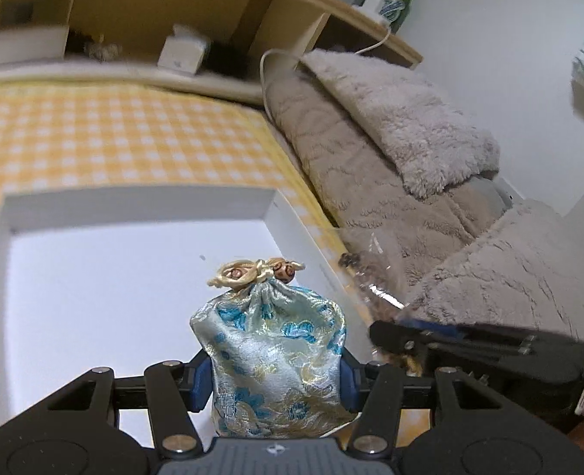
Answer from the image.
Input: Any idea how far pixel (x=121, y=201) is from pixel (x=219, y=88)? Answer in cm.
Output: 43.3 cm.
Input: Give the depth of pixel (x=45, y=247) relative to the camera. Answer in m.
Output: 0.245 m.
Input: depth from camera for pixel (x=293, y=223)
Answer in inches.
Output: 14.7 in.
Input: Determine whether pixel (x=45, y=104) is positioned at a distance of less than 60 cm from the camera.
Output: Yep.
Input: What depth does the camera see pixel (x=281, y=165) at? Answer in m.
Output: 0.548 m.
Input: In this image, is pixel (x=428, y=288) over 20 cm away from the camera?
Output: Yep.
